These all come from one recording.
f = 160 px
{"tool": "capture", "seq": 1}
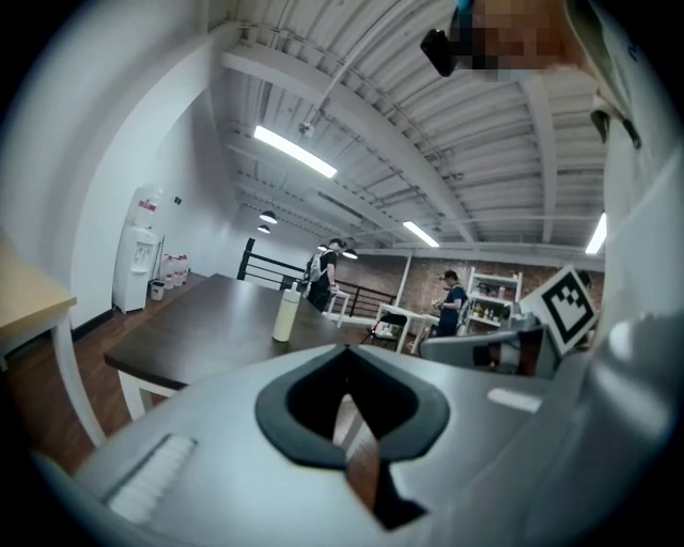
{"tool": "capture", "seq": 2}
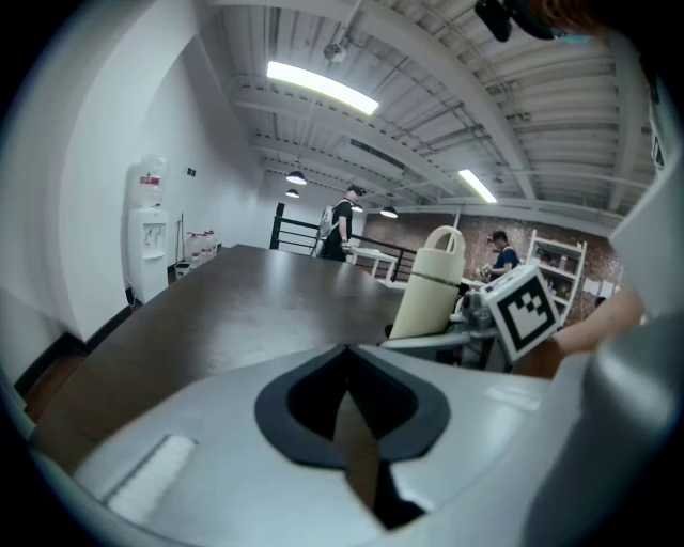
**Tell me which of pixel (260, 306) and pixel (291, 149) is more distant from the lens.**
pixel (291, 149)

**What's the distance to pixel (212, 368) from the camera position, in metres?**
0.15

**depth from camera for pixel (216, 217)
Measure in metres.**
2.48

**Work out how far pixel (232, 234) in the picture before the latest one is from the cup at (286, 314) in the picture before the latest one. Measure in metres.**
5.52

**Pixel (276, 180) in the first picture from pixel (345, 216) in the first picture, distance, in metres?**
2.02

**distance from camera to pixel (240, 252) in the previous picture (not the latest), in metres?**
4.86

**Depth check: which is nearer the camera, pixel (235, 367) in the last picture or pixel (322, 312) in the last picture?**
pixel (235, 367) in the last picture

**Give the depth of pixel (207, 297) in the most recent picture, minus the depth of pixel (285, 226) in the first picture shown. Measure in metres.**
-4.86

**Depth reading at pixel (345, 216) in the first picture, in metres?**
4.09

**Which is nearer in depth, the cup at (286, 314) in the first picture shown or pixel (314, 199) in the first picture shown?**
cup at (286, 314) in the first picture shown

